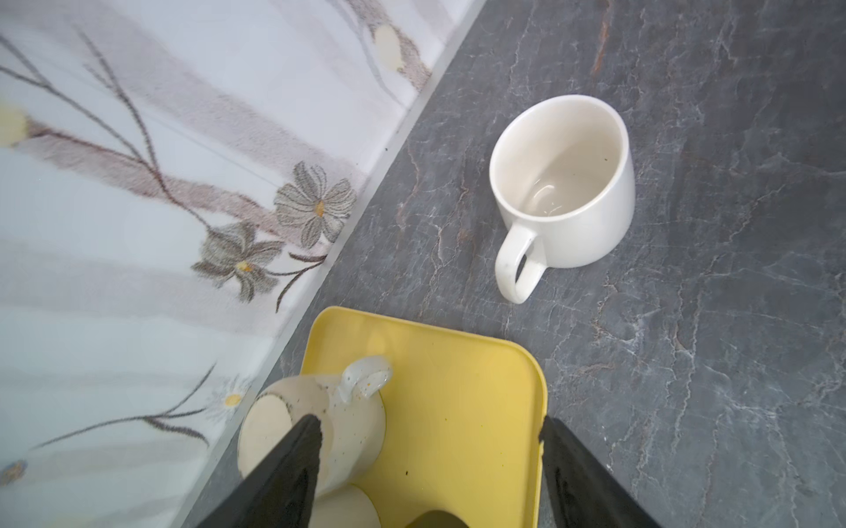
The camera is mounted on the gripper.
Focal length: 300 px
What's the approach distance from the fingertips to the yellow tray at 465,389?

121 millimeters.

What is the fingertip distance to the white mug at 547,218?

127 millimeters.

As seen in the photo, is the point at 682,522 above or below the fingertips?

Below.

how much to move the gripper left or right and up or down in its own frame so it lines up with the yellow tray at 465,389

31 millimeters right, 121 millimeters down.

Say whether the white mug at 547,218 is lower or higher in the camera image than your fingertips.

Higher.

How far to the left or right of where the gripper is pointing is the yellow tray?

31 millimeters right.

